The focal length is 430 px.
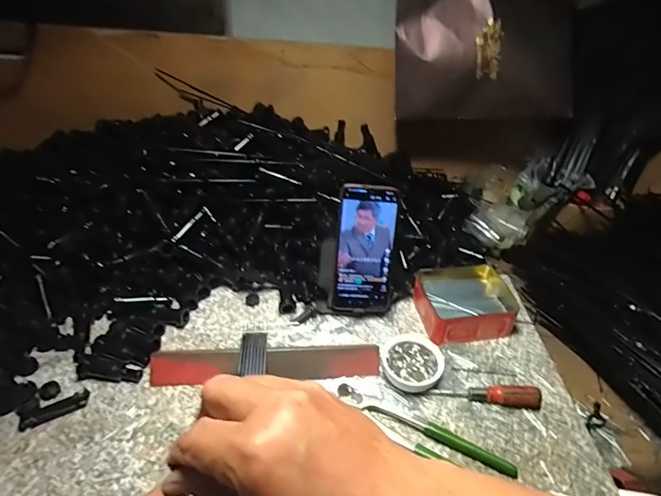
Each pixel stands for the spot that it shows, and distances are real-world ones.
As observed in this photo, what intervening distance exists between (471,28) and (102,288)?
648 mm

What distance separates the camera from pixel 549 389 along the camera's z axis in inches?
20.21

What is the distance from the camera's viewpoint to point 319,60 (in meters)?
0.764

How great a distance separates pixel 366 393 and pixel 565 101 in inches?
22.05

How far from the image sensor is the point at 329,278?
0.582 m

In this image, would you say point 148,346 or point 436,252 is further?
point 436,252

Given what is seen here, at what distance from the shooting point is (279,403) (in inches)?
7.40

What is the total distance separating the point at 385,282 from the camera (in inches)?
22.87

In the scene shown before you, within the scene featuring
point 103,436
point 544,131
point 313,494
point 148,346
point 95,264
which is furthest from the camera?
point 544,131

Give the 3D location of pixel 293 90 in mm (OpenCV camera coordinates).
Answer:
(-63, -285, 786)

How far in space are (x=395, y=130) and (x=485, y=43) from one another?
0.724 feet

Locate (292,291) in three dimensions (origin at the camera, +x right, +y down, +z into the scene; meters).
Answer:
(-0.053, 0.062, 0.622)

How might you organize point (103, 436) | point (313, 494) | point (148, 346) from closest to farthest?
point (313, 494), point (103, 436), point (148, 346)

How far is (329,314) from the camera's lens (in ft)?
1.981

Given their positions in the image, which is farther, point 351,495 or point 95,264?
point 95,264

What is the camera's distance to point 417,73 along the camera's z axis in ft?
2.152

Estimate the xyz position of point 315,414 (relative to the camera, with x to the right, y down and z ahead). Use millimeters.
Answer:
(-6, 72, 187)

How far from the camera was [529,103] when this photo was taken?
0.686m

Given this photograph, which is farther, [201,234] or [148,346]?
[201,234]

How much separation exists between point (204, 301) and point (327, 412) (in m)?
0.465

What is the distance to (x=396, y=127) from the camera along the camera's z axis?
803 mm

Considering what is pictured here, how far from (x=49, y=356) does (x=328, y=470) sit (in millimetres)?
506

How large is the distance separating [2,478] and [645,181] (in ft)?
3.395
